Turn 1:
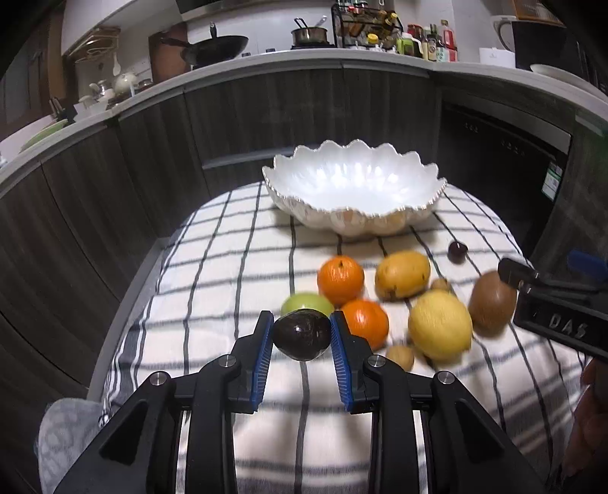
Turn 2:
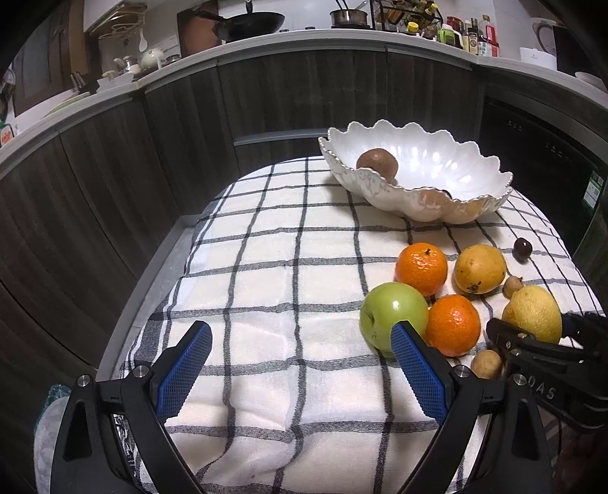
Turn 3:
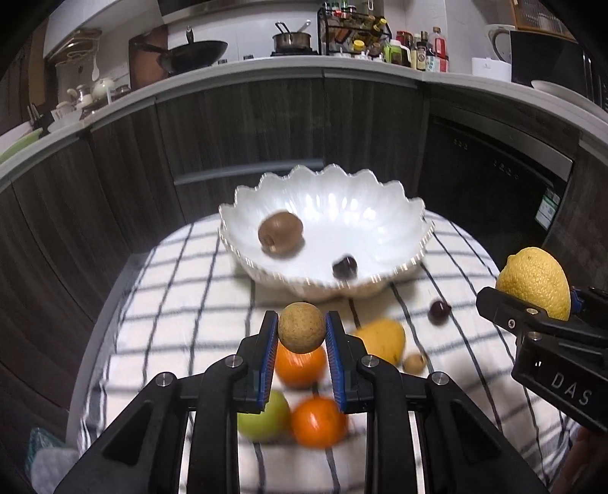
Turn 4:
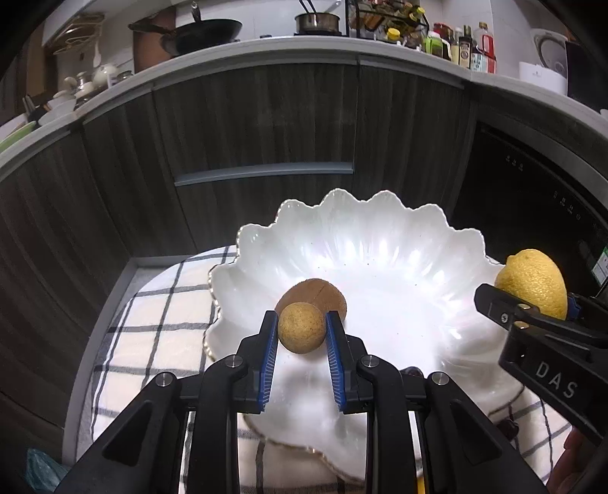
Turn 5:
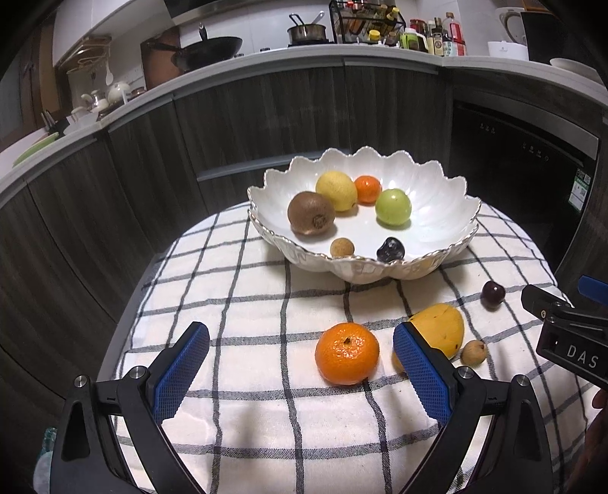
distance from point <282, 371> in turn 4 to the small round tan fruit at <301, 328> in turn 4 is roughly 0.09 m
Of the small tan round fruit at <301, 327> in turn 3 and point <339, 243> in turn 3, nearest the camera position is the small tan round fruit at <301, 327> in turn 3.
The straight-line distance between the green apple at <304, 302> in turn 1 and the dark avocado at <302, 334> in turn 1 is 0.08 m.
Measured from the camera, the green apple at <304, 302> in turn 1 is 0.18 m away.
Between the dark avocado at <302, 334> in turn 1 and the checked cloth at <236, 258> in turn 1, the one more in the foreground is the dark avocado.
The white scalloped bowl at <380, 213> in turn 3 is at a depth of 0.36 m.
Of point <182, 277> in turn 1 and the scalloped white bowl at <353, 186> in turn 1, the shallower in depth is point <182, 277> in turn 1.
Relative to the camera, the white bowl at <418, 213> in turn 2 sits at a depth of 0.21 m.
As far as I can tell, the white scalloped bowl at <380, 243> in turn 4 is 0.28 m from the camera.
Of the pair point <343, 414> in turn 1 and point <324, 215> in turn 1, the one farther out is point <324, 215> in turn 1.
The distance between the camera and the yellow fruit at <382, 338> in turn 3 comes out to 0.19 m.
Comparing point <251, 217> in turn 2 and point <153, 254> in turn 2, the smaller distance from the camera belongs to point <251, 217> in turn 2.
